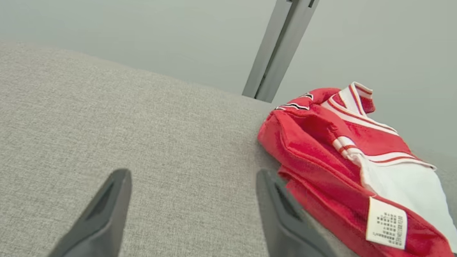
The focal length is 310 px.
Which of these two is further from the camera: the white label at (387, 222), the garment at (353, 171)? The farther one is the garment.
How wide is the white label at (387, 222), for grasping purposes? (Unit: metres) 0.028 m or so.
